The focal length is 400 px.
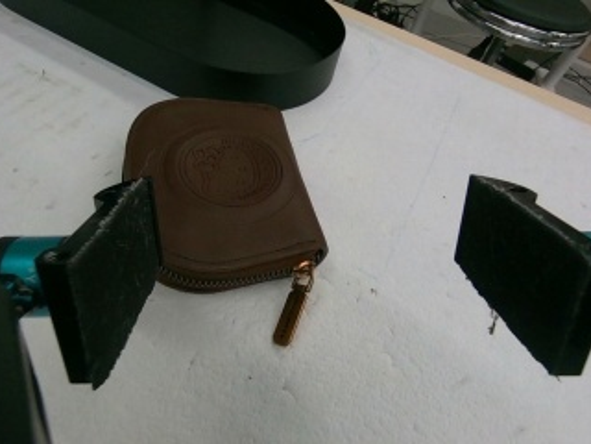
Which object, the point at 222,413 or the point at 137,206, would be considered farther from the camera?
the point at 222,413

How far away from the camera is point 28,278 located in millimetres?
75

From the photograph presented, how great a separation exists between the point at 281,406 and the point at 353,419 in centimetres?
2.8

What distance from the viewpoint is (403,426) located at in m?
0.157

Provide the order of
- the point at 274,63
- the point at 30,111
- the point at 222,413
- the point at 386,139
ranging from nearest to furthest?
the point at 222,413 → the point at 30,111 → the point at 386,139 → the point at 274,63

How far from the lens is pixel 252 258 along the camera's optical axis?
0.163 m

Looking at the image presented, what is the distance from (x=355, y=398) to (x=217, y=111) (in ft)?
0.498

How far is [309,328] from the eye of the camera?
0.175 metres

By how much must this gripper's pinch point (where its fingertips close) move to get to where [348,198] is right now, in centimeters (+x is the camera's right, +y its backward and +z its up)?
(2.6, -11.6, 1.9)

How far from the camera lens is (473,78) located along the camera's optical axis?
34.8 centimetres

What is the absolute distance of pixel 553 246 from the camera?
0.081 m

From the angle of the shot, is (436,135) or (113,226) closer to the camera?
(113,226)

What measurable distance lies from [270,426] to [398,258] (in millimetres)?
104

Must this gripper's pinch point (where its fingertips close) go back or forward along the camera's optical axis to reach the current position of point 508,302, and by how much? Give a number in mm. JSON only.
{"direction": "back", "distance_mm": 19}

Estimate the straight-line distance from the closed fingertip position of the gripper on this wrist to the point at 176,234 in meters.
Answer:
0.071

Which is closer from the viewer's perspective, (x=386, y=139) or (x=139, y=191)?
(x=139, y=191)

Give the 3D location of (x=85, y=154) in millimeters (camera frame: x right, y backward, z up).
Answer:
(-113, -210, 36)

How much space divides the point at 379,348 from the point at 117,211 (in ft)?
0.429

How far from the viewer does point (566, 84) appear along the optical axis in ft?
5.962

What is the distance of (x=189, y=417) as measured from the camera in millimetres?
143

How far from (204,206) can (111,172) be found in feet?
0.231

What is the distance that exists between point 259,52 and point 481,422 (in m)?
0.277

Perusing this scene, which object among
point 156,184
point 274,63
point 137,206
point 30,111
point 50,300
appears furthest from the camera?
point 274,63

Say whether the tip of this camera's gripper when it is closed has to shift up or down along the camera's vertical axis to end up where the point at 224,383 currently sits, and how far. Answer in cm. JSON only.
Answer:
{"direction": "down", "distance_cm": 5.6}

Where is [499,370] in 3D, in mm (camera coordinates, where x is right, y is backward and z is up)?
(89, -180, -65)

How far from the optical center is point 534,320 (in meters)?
0.086

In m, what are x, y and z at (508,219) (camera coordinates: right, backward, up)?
(0.048, -0.093, 0.001)
